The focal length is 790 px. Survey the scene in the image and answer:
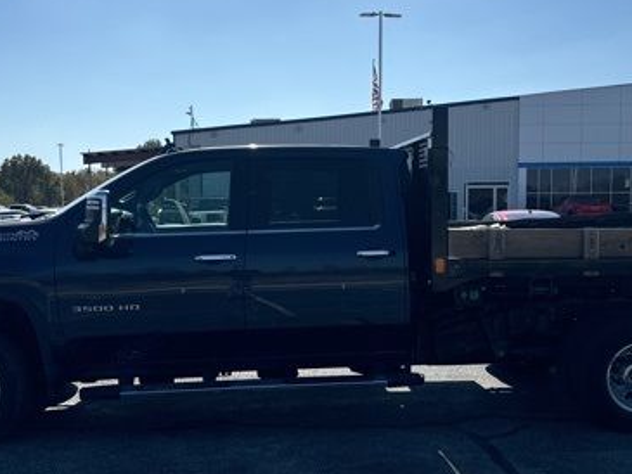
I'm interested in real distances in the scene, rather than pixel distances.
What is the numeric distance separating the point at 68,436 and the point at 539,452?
3532 mm

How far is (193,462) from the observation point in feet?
17.9

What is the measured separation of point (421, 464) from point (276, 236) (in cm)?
191

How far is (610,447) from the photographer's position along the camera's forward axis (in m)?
5.74

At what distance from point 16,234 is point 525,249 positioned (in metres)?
3.71

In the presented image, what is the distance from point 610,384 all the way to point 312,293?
2402 mm

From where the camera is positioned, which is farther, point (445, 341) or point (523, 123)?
point (523, 123)

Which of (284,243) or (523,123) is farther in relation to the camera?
(523,123)

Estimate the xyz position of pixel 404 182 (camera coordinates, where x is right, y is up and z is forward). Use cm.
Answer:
(67, 41, 606)

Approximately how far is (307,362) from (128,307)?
139cm

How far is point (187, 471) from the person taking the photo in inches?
208

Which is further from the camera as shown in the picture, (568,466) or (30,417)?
(30,417)

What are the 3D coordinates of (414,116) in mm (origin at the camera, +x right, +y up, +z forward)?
(4949, 6020, 39862)

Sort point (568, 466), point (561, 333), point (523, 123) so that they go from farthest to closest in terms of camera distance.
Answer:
1. point (523, 123)
2. point (561, 333)
3. point (568, 466)

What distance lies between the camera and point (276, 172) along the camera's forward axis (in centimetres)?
597

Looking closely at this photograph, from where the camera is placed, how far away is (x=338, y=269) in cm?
581

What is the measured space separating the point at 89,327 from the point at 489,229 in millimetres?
2984

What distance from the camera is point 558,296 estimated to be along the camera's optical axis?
6197 mm

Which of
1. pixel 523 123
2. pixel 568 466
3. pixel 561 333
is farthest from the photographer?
pixel 523 123

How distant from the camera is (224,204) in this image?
5898 millimetres

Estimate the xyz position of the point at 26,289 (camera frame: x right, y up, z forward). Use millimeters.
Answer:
(-2068, -379, 5659)

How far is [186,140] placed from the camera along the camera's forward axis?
44624 millimetres

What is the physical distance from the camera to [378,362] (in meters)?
6.10
